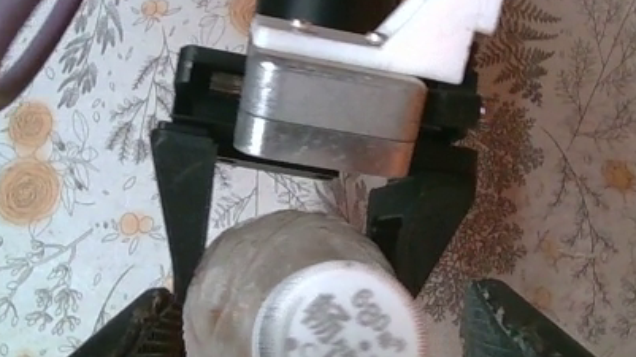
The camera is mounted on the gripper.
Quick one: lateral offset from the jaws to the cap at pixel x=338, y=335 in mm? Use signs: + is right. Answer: +2
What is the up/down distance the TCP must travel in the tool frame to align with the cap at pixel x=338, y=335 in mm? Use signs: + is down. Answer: +5
